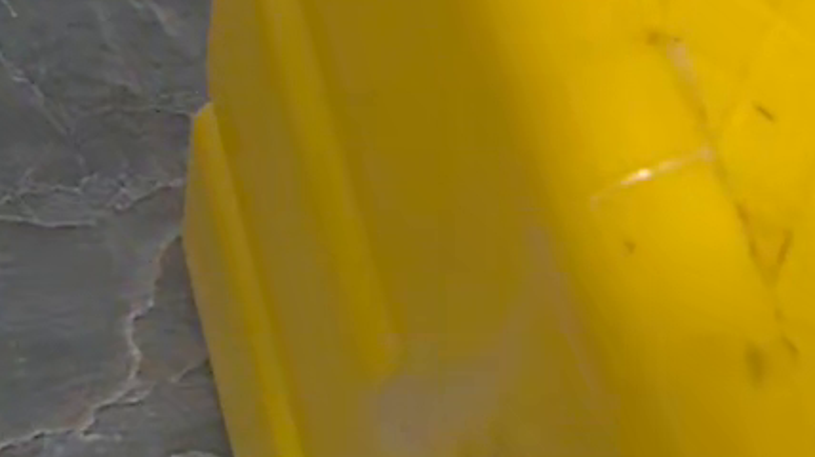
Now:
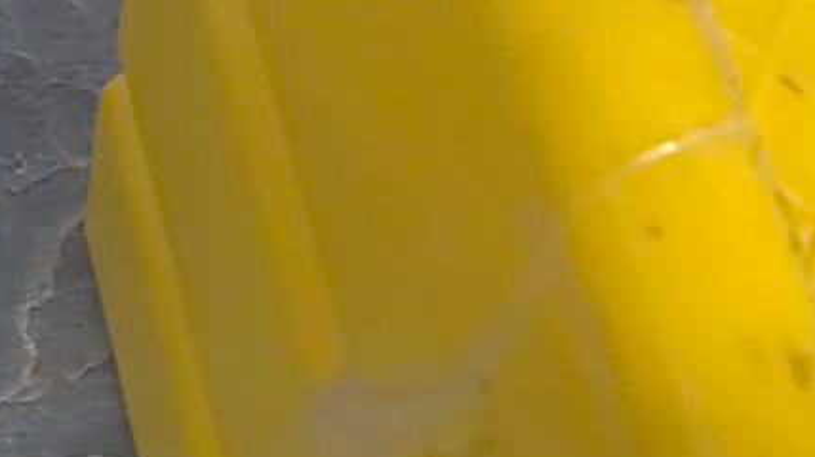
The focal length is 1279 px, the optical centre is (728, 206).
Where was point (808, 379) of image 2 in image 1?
[763, 372]
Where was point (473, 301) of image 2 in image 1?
[491, 308]
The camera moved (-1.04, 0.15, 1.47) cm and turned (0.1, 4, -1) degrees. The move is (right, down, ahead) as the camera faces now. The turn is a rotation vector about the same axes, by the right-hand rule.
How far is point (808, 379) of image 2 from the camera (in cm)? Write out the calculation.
In image 1: (763, 372)
Lens distortion: small, but non-square pixels can throw off triangulation
Depth by eye: about 9.0 cm
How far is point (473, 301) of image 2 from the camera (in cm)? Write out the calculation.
In image 1: (491, 308)
Lens distortion: small
With the camera's turn undone = (491, 308) rotated by (-0.1, -4, 1) degrees = (395, 307)
Parallax in x = 395 - 473 = -78 px
Pixels from centre = 395 - 728 = -333 px
Depth = (focal length * move right - pixels from centre * move ahead) / parallax = (1279 * (-1.04) - (-333) * 1.47) / (-78) = (-1330.16 - (-489.51)) / (-78) = -840.65 / (-78) = 10.8 cm
